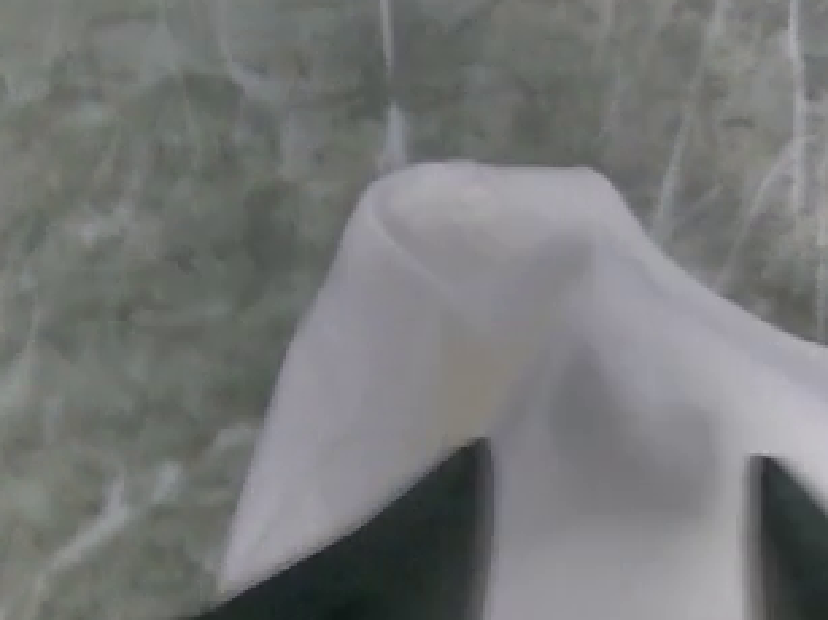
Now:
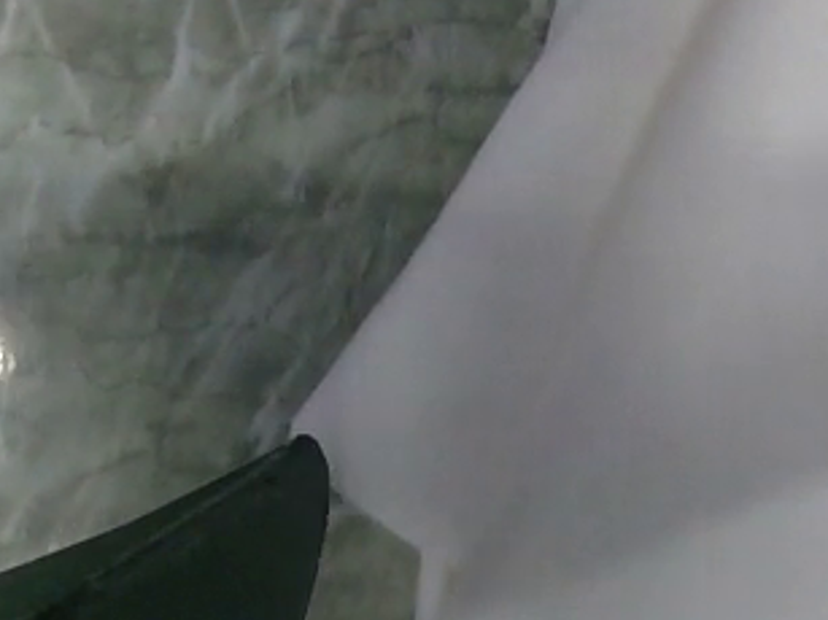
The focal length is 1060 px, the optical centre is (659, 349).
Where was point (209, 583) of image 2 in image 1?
on the gripper
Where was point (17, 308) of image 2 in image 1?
out of view
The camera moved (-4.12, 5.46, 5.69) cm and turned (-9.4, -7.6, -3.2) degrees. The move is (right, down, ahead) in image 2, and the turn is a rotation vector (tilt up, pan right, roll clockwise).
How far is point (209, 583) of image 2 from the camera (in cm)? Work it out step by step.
In image 1: it moves with the camera, so can't triangulate
Depth by eye ≈ 11.2 cm
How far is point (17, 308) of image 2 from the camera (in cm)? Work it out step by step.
In image 1: out of view, so can't triangulate
Depth by eye ≈ 14.4 cm
